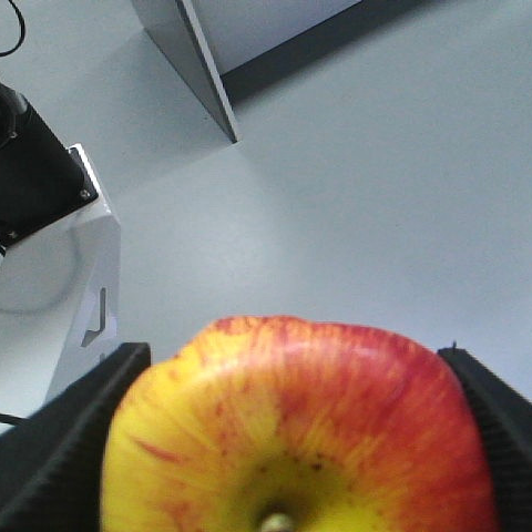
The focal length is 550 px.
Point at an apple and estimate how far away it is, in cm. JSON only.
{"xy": [284, 423], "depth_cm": 8.8}
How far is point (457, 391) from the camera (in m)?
0.098
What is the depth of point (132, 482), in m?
0.085
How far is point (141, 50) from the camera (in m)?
1.945
